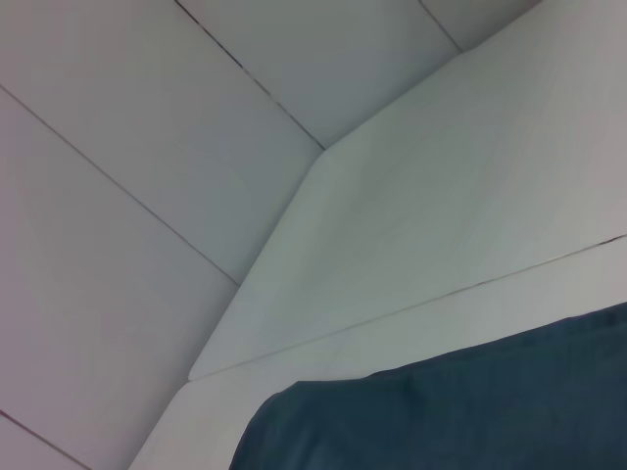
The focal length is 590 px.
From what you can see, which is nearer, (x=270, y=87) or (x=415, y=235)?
(x=415, y=235)

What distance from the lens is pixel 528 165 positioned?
22.84 inches

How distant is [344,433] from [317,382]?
0.101 metres

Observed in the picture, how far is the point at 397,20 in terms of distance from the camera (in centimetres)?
100.9

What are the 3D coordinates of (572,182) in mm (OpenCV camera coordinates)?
(214, -47, 504)

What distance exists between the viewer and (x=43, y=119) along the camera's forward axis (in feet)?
3.135

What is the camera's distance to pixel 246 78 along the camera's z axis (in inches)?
48.35

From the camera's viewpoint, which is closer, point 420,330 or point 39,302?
point 420,330

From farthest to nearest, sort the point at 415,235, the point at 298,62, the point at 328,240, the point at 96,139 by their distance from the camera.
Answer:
the point at 298,62, the point at 96,139, the point at 328,240, the point at 415,235

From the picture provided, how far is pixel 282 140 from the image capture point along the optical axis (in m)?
1.265

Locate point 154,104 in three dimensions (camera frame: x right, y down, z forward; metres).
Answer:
(-0.300, -0.244, 1.089)

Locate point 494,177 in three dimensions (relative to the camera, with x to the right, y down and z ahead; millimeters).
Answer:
(182, -62, 616)

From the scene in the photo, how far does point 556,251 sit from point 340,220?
473 mm

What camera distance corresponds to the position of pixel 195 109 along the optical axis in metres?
1.144

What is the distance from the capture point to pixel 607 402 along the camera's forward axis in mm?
330

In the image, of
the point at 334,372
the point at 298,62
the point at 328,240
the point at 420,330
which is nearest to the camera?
the point at 420,330

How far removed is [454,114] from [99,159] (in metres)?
0.583

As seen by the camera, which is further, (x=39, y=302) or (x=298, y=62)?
(x=298, y=62)

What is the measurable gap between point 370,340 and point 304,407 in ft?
0.305

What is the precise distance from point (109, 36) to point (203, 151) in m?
0.254

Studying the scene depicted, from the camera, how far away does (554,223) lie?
1.587 feet

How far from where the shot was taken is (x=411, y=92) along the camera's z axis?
108.6cm

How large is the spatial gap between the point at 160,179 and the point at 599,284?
82.8 centimetres
